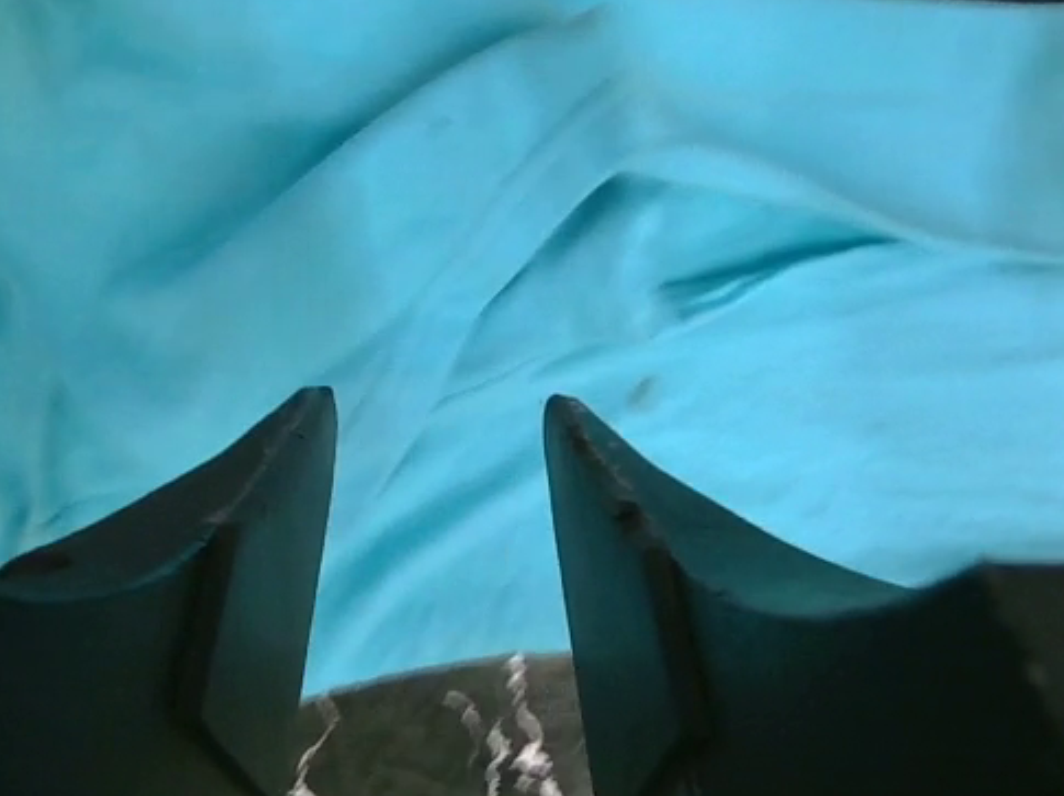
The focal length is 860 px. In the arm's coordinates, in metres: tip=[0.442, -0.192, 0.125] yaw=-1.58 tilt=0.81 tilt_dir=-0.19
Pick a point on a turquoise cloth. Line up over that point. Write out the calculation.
Turquoise cloth: pixel (163, 187)
Where the gripper would land: (377, 345)
Error right in the image ≈ -0.058 m
Error up in the image ≈ 0.043 m
Image right, in the arm's axes = (cos(yaw), sin(yaw)) = (cos(-1.58), sin(-1.58)) = (-0.009, -1.000)
Image up, in the arm's axes = (-sin(yaw), cos(yaw)) = (1.000, -0.009)
Move = error right * image right + error up * image up = -0.058 * (-0.009, -1.000) + 0.043 * (1.000, -0.009) = (0.044, 0.058) m
New position = tip + move = (0.442, -0.192) + (0.044, 0.058) = (0.486, -0.134) m
Length of the move = sqrt(0.044^2 + 0.058^2) = 0.073 m
Already lined up (within 0.02 m)? 0.073 >= 0.02, so no
